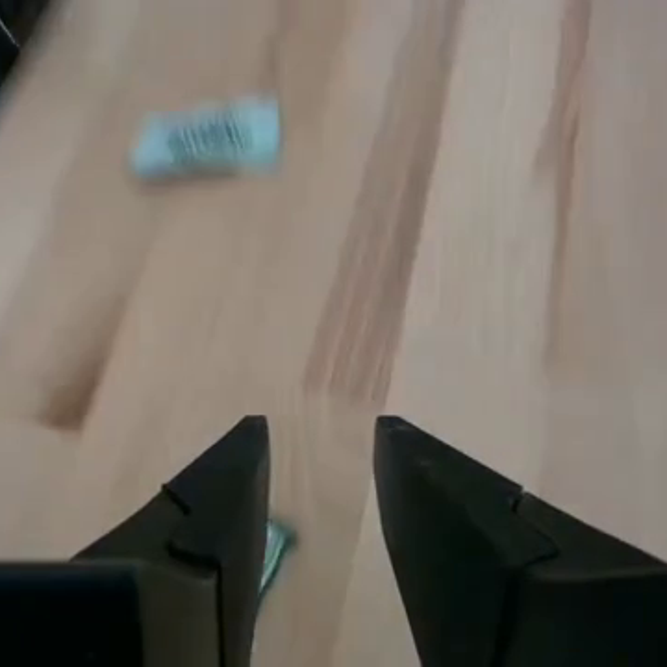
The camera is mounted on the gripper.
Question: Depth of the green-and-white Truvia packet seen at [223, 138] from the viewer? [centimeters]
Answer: 23.9

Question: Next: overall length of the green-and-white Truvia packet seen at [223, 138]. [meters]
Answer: 0.057

